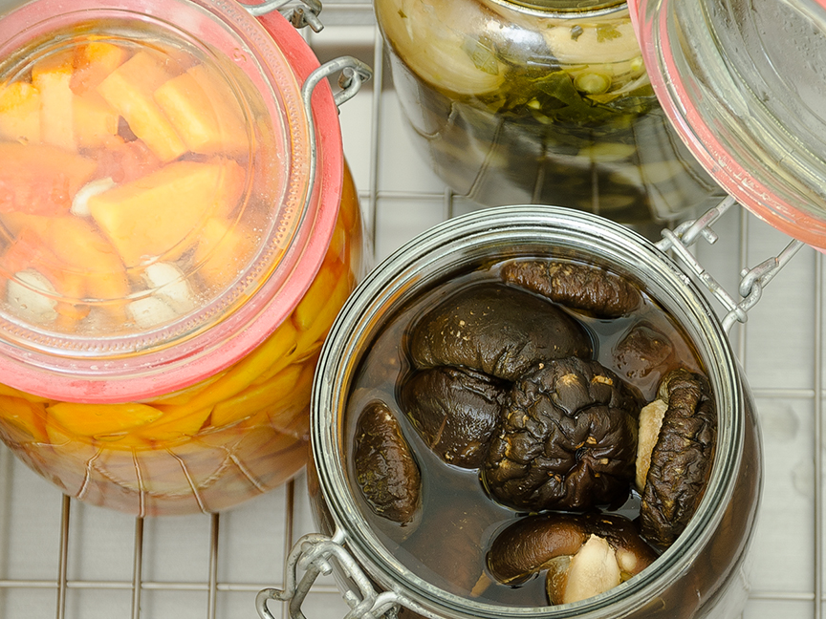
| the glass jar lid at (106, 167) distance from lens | 0.331 m |
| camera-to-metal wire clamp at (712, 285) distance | 0.347 m |
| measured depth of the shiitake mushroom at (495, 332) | 0.342 m |
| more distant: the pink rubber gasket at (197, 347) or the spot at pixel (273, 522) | The spot at pixel (273, 522) |
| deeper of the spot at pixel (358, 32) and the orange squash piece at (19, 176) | The spot at pixel (358, 32) |
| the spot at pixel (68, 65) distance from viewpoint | 0.342 m |
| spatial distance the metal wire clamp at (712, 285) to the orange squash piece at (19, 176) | 0.161 m |
